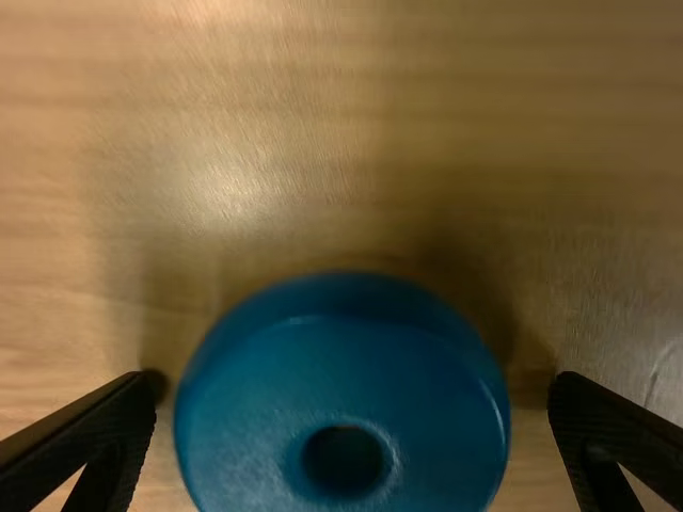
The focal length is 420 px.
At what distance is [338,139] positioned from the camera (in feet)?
0.255

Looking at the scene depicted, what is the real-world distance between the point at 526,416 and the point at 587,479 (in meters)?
0.027

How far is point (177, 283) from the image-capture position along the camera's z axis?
0.087m

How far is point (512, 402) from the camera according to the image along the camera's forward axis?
0.315 feet

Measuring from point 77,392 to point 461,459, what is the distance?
0.085 meters

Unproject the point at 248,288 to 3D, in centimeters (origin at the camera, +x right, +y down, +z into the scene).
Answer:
(-2.0, 0.7, 8.7)

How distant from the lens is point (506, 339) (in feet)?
0.298

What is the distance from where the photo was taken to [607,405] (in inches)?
2.73

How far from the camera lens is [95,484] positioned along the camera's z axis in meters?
0.063

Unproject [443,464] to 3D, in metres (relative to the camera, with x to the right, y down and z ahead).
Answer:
(0.018, 0.039, 0.076)

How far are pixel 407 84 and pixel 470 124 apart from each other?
0.014 metres

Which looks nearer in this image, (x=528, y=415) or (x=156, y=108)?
(x=156, y=108)

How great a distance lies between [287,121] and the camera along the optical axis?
0.251ft

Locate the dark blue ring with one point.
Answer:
(256, 416)

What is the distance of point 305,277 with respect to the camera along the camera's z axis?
0.266 feet

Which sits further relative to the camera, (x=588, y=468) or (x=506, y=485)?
(x=506, y=485)
